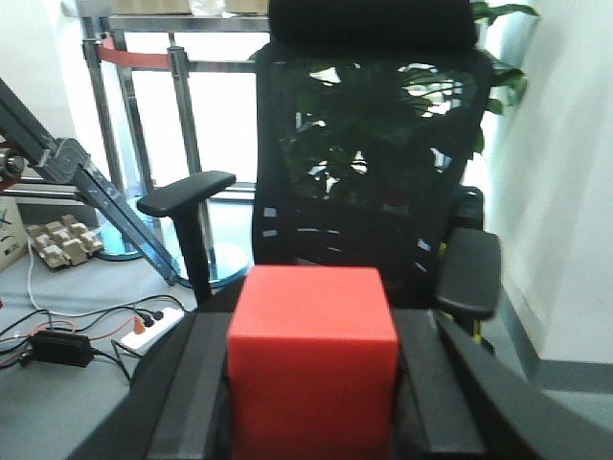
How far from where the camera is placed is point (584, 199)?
109.3 centimetres

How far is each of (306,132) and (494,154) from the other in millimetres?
1025

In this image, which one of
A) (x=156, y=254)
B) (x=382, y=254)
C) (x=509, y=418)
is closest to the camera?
(x=509, y=418)

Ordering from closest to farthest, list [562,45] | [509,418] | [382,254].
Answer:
[509,418] → [382,254] → [562,45]

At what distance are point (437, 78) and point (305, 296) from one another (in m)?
0.847

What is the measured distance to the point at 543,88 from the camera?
1.338 m

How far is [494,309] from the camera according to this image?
1.911ft

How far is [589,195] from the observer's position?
107.6cm

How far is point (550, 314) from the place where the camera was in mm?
1253

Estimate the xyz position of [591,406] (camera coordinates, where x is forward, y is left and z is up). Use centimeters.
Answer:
(124.6, -74.5, -50.7)

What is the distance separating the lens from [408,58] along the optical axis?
0.874m

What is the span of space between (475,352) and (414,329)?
1.2 cm

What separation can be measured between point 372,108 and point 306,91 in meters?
0.140

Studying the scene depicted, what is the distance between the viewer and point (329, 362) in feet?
0.269

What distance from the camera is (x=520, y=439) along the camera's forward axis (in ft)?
0.199

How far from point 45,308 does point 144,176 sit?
1.891ft

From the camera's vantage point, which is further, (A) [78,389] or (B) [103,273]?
(B) [103,273]

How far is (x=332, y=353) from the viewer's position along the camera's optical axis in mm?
81

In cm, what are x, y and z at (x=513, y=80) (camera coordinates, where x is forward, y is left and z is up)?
(142.7, -62.0, 39.4)

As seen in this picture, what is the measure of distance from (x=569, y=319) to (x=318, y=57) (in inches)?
35.37

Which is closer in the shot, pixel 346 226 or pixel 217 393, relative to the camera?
pixel 217 393

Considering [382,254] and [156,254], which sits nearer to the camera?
[382,254]

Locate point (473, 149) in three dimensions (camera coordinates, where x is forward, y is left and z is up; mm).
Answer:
(879, -309, 118)
